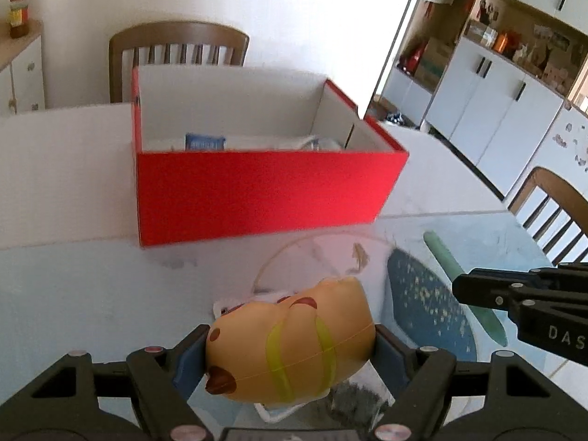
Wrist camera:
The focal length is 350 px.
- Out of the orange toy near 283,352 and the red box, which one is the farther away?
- The more distant is the red box.
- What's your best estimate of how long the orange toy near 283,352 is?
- It comes to about 2.6 inches.
